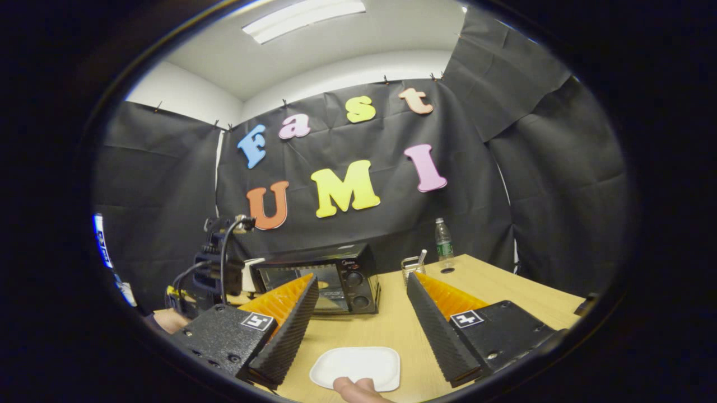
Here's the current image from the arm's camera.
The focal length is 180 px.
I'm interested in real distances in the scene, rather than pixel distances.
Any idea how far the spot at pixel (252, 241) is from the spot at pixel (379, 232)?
803 mm
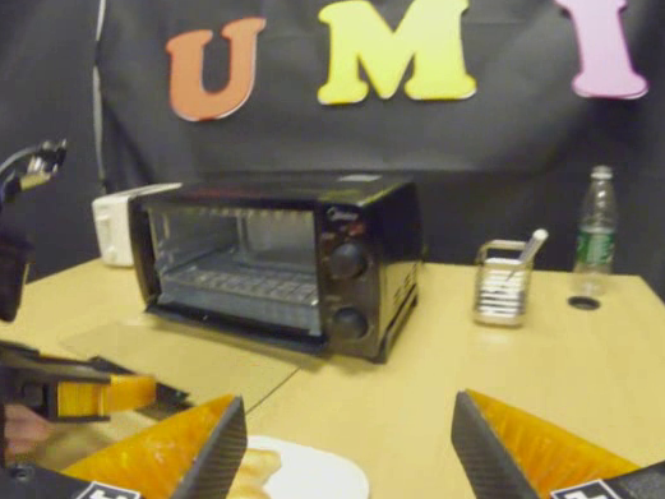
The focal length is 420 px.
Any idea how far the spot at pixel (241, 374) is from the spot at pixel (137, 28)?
1198 mm
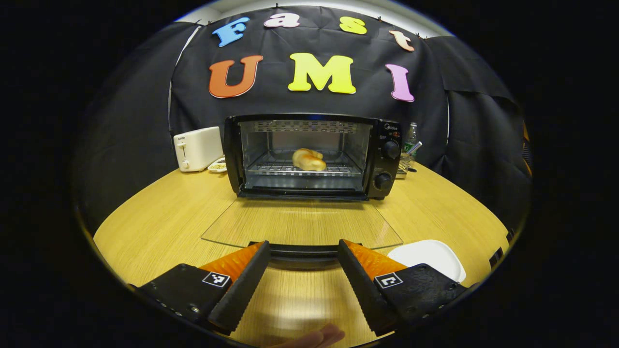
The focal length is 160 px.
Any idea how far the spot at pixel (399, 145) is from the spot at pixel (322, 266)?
242 mm
